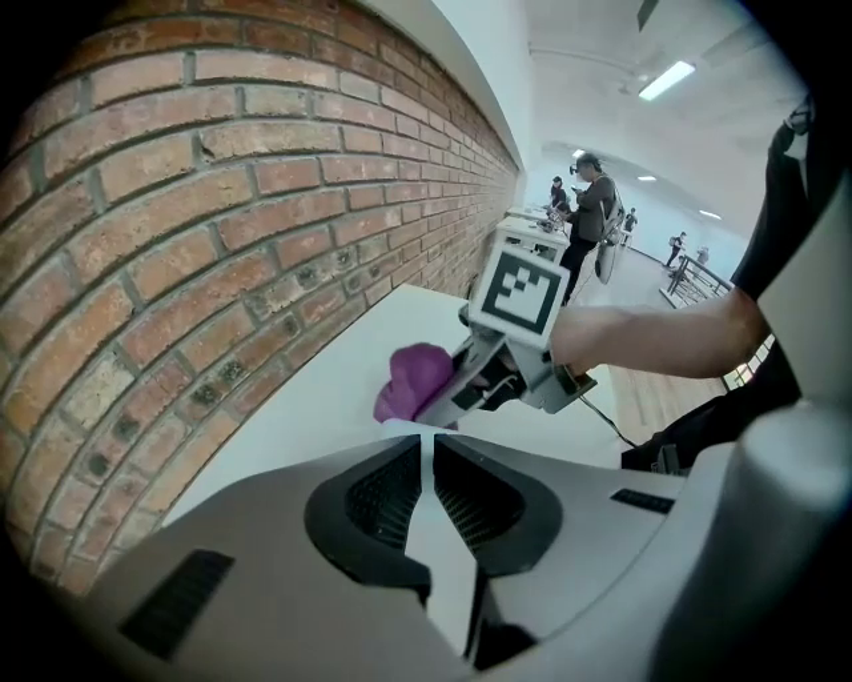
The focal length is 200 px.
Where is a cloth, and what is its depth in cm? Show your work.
Pixel: (416, 381)
Edges: (374, 417), (440, 347)
Apparent size = sqrt((440 - 374)^2 + (417 - 347)^2) = 96 px
Real size: about 10.6 cm
Depth = focal length * real size / apparent size = 200 * 10.6 / 96 = 22.1 cm
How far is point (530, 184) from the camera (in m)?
2.850
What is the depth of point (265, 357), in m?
0.291
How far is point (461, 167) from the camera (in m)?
0.741
